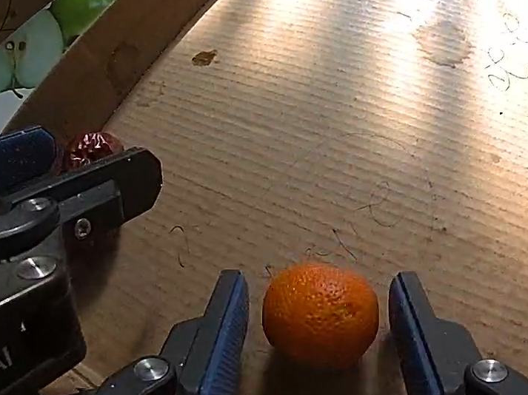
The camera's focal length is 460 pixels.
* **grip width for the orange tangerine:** 2.9 centimetres
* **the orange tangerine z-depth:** 10.4 centimetres
